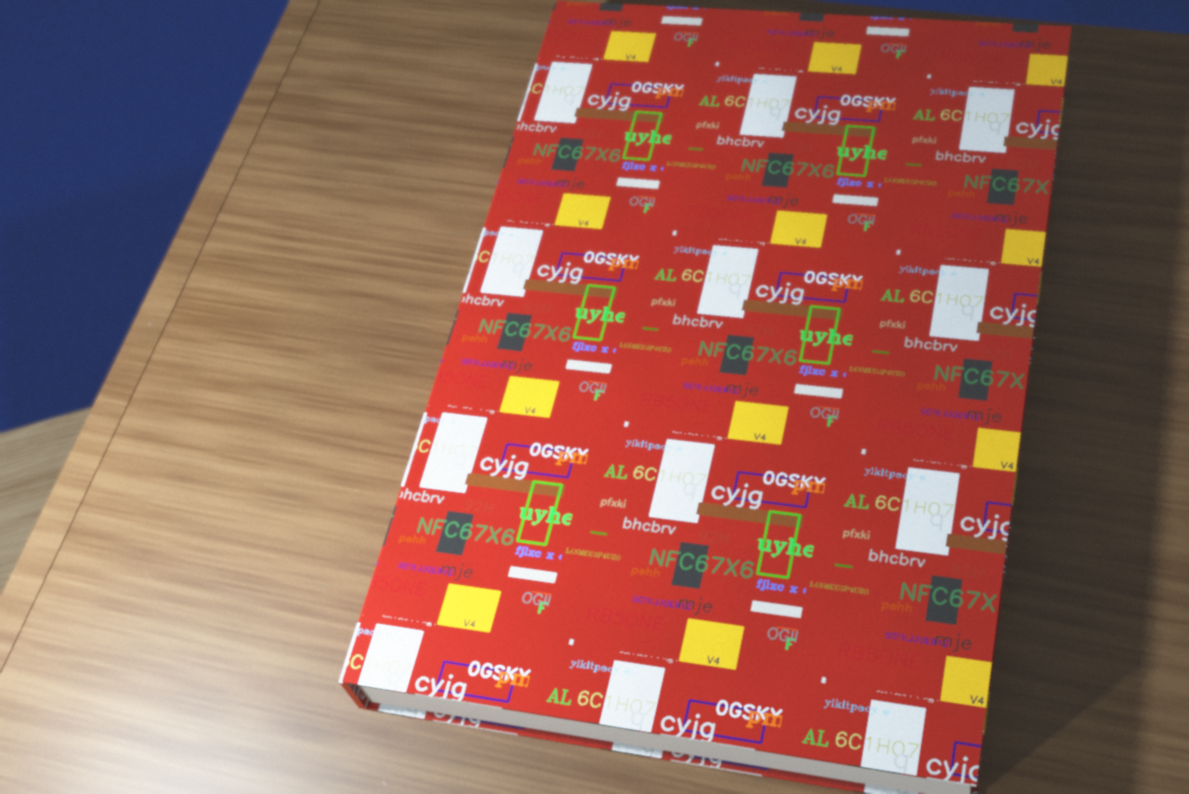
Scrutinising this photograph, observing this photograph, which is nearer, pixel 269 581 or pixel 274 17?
pixel 269 581

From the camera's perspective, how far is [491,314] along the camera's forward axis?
464 millimetres

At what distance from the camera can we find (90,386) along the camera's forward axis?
7.088ft

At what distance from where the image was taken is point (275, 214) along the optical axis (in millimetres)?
521

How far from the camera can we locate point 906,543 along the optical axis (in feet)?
1.341

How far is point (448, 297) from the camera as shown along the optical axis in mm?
493

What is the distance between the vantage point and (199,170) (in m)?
2.318

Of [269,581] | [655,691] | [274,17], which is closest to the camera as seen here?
[655,691]

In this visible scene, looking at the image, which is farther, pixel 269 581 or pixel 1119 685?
pixel 269 581

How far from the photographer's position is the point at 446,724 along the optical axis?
42.5 centimetres

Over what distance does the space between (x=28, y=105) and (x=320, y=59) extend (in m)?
2.040

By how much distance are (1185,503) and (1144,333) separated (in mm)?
50

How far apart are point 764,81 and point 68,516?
22.9cm

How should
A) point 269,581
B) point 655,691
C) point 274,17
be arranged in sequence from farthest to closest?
point 274,17 → point 269,581 → point 655,691

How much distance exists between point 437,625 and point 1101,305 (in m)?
0.192

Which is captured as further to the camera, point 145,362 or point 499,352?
point 145,362

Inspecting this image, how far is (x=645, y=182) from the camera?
0.479 m

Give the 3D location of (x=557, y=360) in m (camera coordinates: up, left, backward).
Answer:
(0.010, 0.010, -0.453)

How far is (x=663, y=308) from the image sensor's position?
0.456m

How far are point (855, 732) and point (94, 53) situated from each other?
2293 millimetres

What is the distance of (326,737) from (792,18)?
9.49 inches

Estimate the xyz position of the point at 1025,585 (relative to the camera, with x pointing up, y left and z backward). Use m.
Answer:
(-0.045, -0.104, -0.418)

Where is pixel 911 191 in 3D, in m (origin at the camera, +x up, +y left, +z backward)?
(0.055, -0.085, -0.462)
